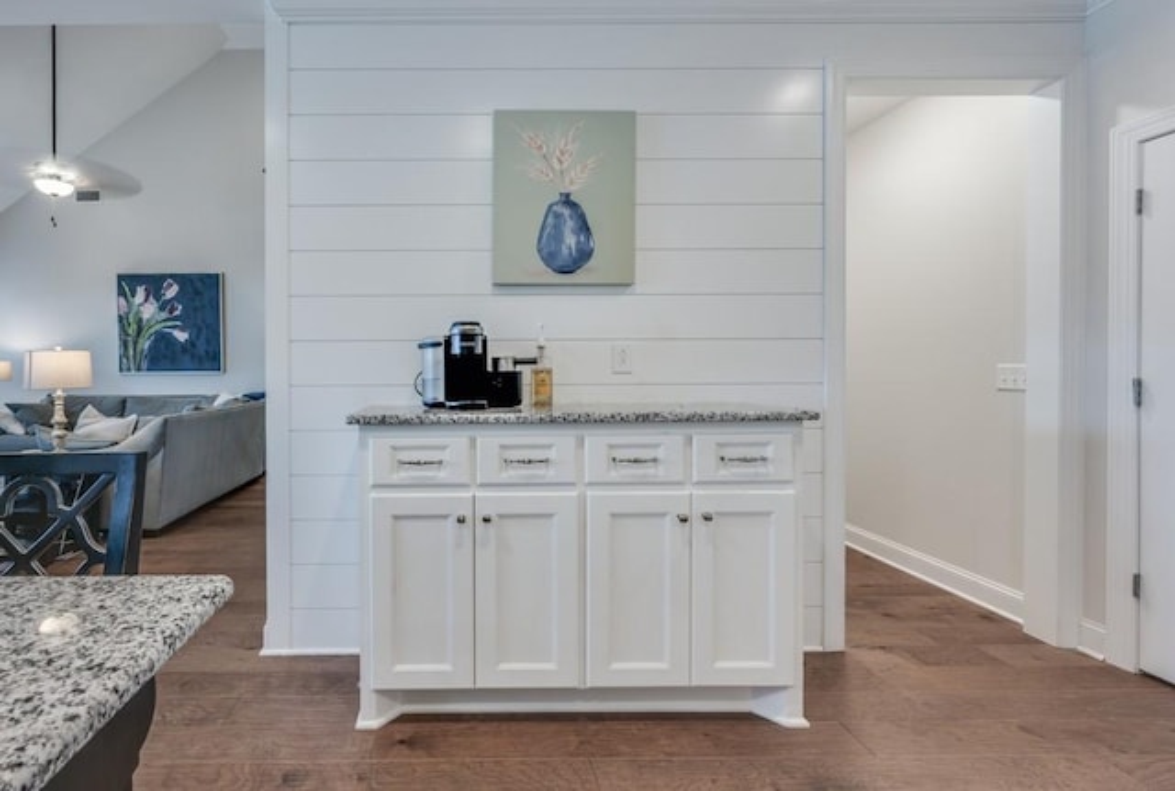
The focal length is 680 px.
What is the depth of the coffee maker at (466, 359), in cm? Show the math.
Edge pixels: (419, 362), (533, 362)
Actual size ≈ 38.5 cm
Apparent size = 533 − 419 = 114 px
Distance from the camera = focal length × actual size ÷ apparent size = 680 × 38.5 ÷ 114 = 229.6 cm
